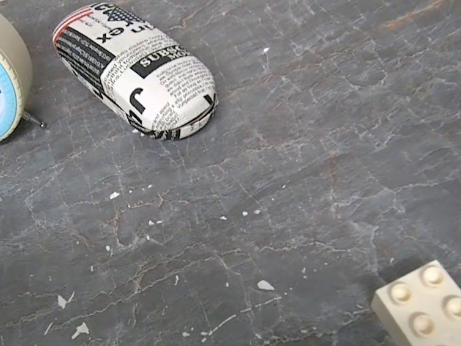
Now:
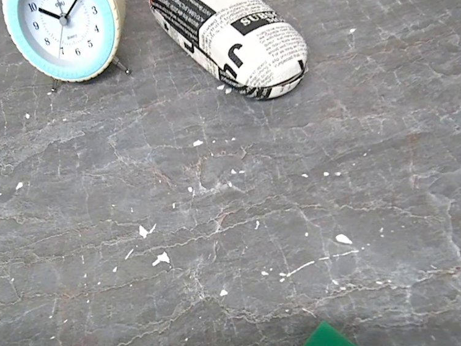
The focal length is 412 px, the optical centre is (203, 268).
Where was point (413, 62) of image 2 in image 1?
[329, 77]
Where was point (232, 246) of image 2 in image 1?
[151, 307]
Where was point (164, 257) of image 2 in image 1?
[83, 328]
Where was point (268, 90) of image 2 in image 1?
[177, 131]
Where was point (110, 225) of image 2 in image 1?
[29, 298]
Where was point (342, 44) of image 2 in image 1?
[256, 66]
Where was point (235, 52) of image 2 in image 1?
[136, 97]
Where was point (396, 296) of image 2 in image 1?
[322, 345]
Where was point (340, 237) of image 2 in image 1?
[261, 284]
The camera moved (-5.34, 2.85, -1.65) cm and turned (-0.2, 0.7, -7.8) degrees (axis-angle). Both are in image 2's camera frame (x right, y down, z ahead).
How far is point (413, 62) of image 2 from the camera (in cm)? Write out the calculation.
Same point in image 1: (329, 77)
Lens distortion: small, but non-square pixels can throw off triangulation
Depth: about 29.4 cm
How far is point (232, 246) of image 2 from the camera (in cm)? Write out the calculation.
Same point in image 1: (151, 307)
Lens distortion: small
With the camera's turn undone = (151, 307) rotated by (0.2, -0.7, 7.8) degrees = (141, 298)
Disparity in x = 141 - 232 = -91 px
Pixels from centre = 141 - 203 = -62 px
Depth = (focal length * move right - pixels from centre * move ahead) / disparity = (412 * (-5.34) - (-62) * (-1.65)) / (-91) = (-2200.08 - 102.3) / (-91) = -2302.38 / (-91) = 25.3 cm
